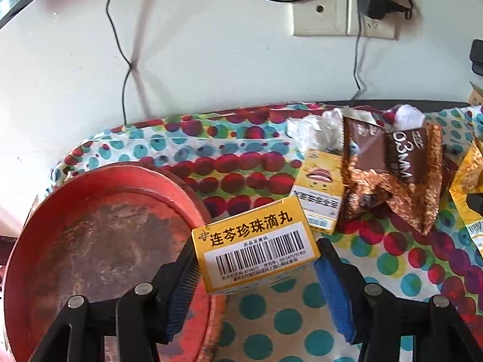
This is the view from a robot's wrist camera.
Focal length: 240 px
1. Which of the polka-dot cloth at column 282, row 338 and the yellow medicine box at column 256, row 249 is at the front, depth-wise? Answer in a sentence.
Of the polka-dot cloth at column 282, row 338 and the yellow medicine box at column 256, row 249, the one in front from the camera's view is the yellow medicine box.
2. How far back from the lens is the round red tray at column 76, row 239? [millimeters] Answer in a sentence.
The estimated depth of the round red tray at column 76, row 239 from the camera is 250 mm.
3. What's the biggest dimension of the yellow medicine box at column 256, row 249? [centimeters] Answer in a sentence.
The estimated length of the yellow medicine box at column 256, row 249 is 5.0 cm.
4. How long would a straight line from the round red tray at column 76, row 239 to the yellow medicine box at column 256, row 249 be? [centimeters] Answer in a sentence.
The Euclidean distance from the round red tray at column 76, row 239 to the yellow medicine box at column 256, row 249 measures 29.4 cm.
